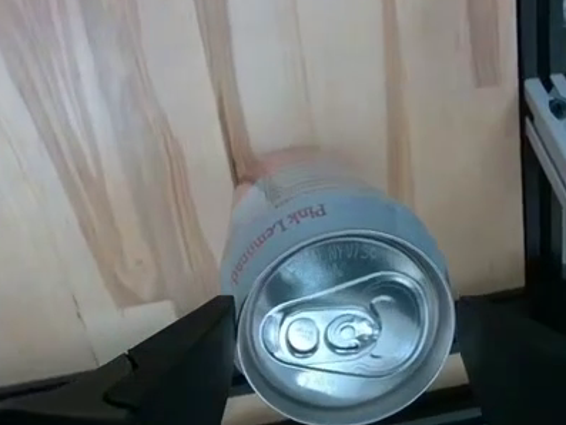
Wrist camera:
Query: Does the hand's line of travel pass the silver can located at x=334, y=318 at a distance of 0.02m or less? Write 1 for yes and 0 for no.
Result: 1
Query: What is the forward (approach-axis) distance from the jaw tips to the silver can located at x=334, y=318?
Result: 1.1cm
